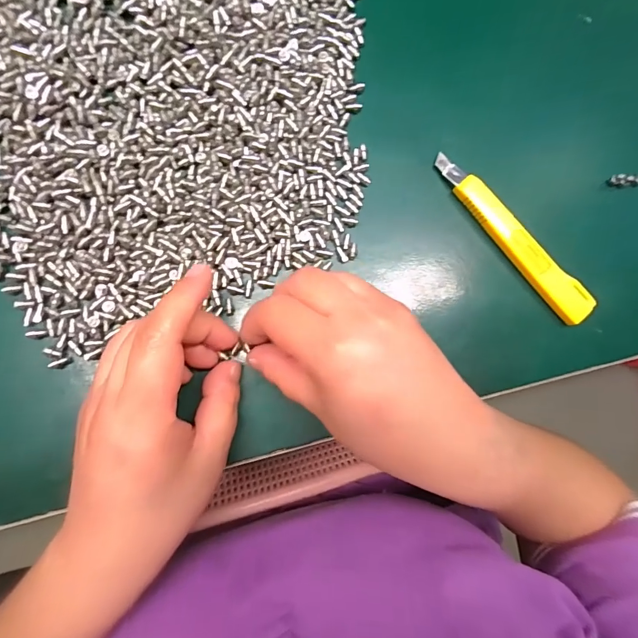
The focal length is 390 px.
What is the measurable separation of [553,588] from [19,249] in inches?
13.28

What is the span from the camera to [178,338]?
17.3 cm

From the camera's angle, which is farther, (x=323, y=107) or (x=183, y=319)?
(x=323, y=107)

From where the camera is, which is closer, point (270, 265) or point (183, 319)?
point (183, 319)

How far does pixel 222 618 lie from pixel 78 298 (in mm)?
187

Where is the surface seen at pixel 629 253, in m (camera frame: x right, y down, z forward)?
(0.343, -0.073, 0.427)

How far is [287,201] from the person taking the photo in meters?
0.24

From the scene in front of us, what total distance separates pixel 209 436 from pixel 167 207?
0.427ft

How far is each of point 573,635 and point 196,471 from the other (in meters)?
0.19

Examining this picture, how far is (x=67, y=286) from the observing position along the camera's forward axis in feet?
0.73

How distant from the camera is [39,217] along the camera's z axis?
0.22 meters

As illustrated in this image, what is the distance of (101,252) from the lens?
22.4cm

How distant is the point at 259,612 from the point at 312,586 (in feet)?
0.10

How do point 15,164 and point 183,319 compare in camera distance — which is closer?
point 183,319

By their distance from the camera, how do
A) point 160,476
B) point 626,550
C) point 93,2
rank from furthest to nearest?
point 93,2 > point 626,550 > point 160,476

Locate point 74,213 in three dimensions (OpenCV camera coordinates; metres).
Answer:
(-0.136, -0.059, 0.224)

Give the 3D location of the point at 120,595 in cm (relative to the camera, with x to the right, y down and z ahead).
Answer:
(-9.2, 12.7, 18.2)

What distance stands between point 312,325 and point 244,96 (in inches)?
6.06

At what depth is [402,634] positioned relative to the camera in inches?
7.12

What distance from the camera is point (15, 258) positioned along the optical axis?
8.80 inches

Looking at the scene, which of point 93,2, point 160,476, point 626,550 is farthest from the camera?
point 93,2

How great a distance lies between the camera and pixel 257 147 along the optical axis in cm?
23.8

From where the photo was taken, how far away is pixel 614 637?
0.18 metres
